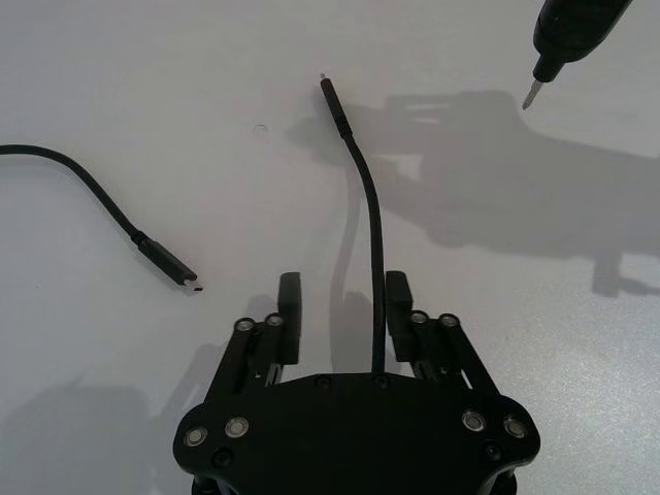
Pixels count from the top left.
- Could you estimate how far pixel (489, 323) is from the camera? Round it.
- Roughly 19 cm.
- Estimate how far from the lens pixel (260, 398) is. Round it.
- The depth is 11 cm.
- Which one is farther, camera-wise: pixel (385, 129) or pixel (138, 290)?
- Pixel (385, 129) is the more distant one.
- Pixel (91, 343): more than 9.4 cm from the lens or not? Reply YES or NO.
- YES.
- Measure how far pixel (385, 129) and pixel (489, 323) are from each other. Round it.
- I'd say 12 cm.
